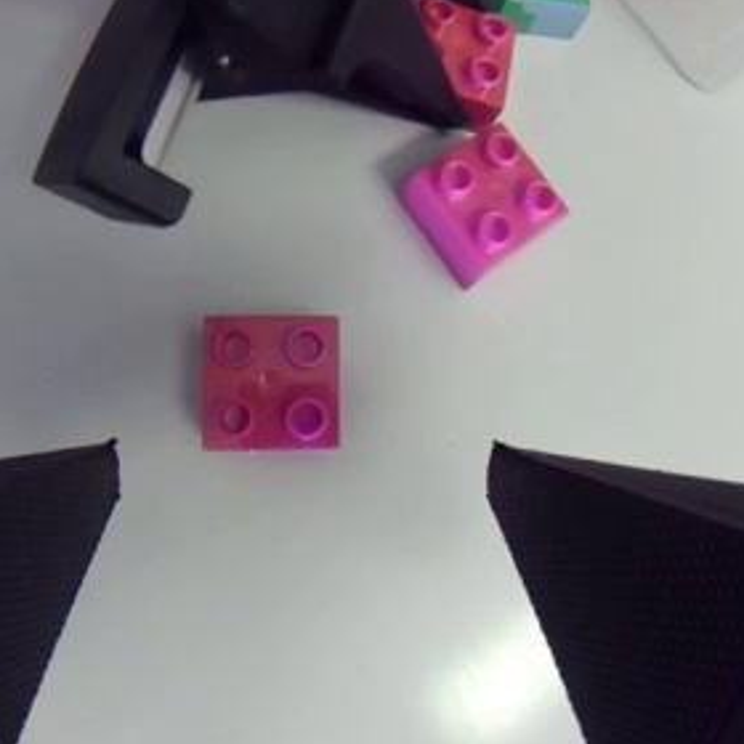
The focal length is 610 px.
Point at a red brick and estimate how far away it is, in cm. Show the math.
Pixel: (272, 378)
Endpoints: (200, 382), (338, 382)
Span in pixels = 338 - 200 = 138 px
Physical span ~ 3.2 cm
Distance from the camera = focal length * physical span / span in pixels = 610 * 3.2 / 138 = 14.1 cm
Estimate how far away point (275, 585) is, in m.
0.145
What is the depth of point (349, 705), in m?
0.139
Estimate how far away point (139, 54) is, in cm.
8.5
